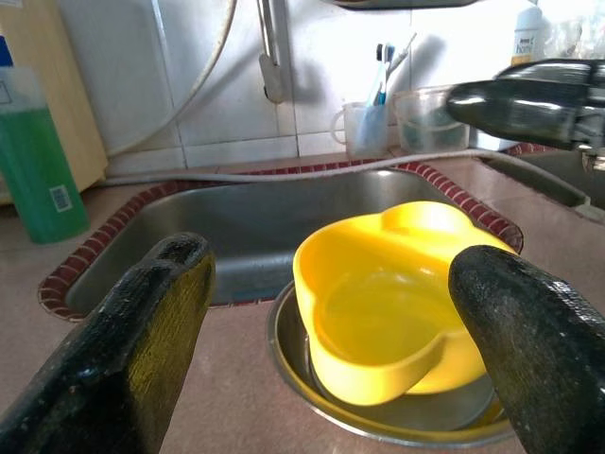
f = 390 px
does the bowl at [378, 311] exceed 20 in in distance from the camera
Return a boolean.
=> false
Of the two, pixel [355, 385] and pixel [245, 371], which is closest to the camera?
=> pixel [355, 385]
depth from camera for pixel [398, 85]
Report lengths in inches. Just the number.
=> 24.3
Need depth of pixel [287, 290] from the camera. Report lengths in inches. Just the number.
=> 9.0
